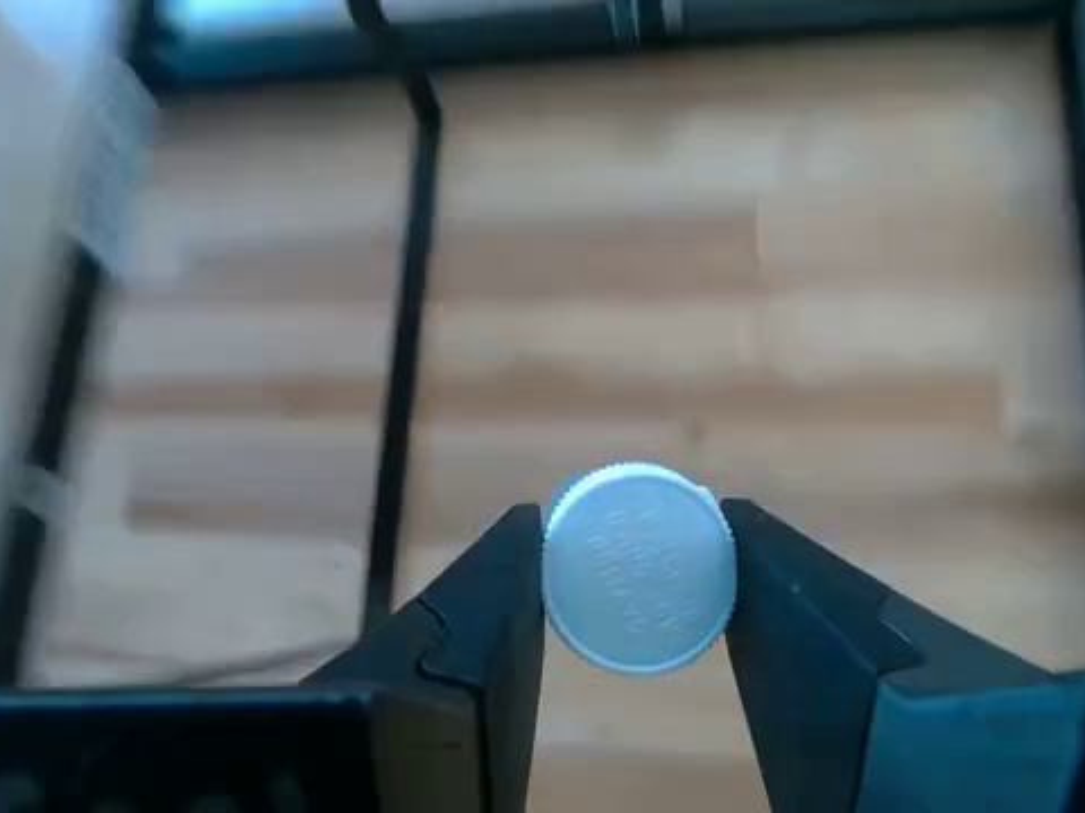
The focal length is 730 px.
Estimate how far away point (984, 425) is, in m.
0.232
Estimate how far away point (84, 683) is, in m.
0.260
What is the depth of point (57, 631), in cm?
26.7
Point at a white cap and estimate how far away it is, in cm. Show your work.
Position in the image: (638, 554)
Endpoints: (639, 464), (639, 674)
Size in the image = 674 - 464 = 210 px
Physical size ~ 2.7 cm
Distance = focal length * physical size / size in the image = 730 * 2.7 / 210 = 9.4 cm
